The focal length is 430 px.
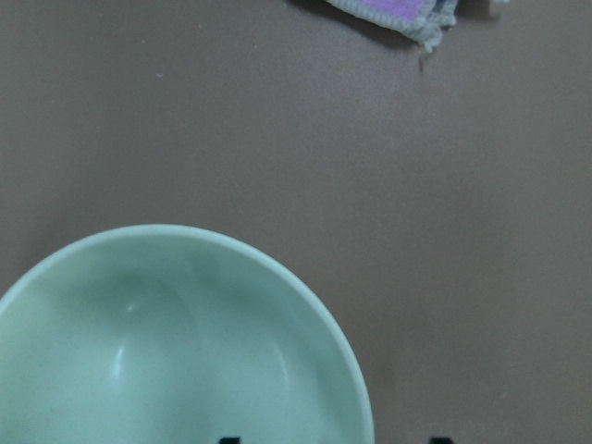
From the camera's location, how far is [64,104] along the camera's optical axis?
0.655 ft

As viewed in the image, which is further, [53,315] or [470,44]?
[470,44]

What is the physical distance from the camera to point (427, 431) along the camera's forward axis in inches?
7.20

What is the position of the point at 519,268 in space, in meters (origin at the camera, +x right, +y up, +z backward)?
(0.096, -0.021, -0.184)

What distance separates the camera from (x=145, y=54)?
0.652 feet

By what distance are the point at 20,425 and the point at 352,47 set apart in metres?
0.207

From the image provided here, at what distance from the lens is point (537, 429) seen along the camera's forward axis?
18.0cm

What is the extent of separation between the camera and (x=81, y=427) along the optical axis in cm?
17.4

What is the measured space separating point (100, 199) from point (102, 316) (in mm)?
54

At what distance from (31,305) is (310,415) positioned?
11.8cm

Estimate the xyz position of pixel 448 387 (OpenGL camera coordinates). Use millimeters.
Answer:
(65, -71, -183)

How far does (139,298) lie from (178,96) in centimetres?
9.2

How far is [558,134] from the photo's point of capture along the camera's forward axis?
0.612ft

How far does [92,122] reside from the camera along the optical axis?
0.198m

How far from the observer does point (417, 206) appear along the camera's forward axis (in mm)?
188

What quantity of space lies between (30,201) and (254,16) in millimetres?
134

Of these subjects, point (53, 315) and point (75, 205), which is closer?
point (53, 315)

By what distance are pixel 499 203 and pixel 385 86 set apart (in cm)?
7.2

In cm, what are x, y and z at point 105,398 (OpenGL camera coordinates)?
(-8.0, -7.4, -17.8)

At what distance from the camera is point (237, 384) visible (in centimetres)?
18.2
